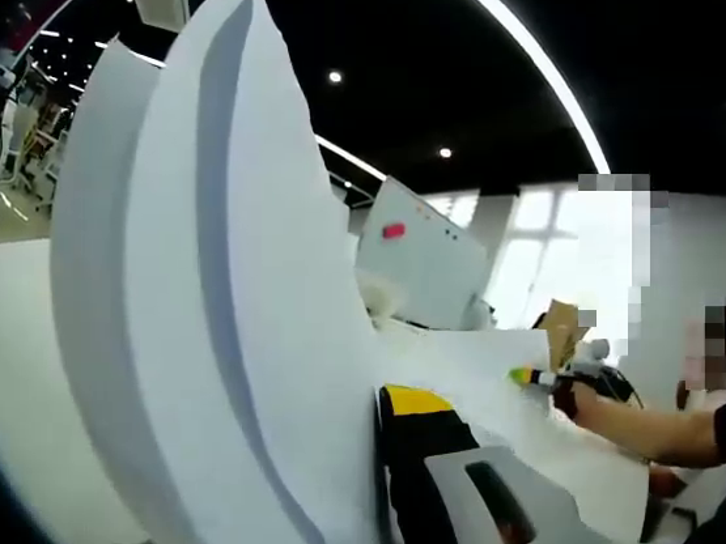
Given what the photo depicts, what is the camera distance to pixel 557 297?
218.3 cm

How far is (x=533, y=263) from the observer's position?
8.432 feet

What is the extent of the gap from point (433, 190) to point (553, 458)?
15.079 feet

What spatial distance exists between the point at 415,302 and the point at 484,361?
3.119ft

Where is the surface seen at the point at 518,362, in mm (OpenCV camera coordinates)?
(296, 179, 449)

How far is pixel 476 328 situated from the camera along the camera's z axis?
7.865 ft

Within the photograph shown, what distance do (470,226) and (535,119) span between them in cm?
177.1

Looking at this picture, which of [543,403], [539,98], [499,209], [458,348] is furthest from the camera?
[499,209]

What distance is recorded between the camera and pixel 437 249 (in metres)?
1.45

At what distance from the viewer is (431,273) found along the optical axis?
1453mm

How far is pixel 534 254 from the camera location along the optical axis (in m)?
2.59

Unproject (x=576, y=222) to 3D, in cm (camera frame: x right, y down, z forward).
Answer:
(222.8, -47.9, 222.0)

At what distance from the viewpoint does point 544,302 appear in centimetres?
229.8

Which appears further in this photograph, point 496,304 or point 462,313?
point 496,304

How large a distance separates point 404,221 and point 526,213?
2369mm

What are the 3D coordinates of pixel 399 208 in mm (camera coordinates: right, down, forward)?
(176, -303, 1291)

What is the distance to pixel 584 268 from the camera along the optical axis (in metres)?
2.02

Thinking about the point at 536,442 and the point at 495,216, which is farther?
the point at 495,216

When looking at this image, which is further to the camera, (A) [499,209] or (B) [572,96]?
(A) [499,209]

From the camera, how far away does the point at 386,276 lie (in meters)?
1.32

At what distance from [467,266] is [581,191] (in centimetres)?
205.8

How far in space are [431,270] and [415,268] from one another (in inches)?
4.22

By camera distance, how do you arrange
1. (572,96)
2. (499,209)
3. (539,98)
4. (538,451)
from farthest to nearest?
1. (499,209)
2. (539,98)
3. (572,96)
4. (538,451)
